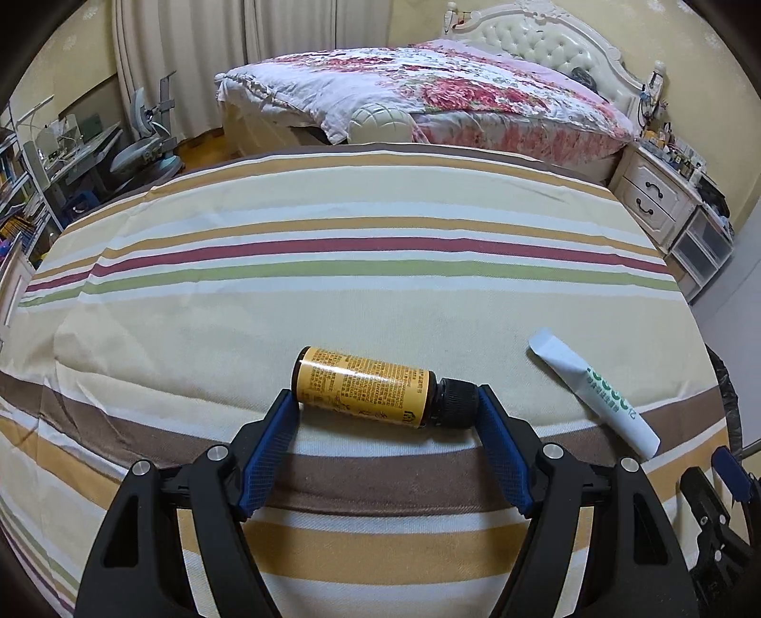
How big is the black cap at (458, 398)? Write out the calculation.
True size ≈ 1.9 cm
Opposite edges: (455, 428), (461, 380)
Size in the image = √((461 - 455)² + (428 - 380)²) = 48 px
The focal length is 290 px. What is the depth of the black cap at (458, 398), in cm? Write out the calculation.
Distance from the camera = focal length · true size / size in the image = 290 · 1.9 / 48 = 11.5 cm
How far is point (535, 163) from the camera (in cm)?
25.8
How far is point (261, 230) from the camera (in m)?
0.18
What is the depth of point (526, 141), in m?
0.56
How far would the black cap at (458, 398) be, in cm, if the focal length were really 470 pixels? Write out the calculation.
Distance from the camera = focal length · true size / size in the image = 470 · 1.9 / 48 = 18.6 cm
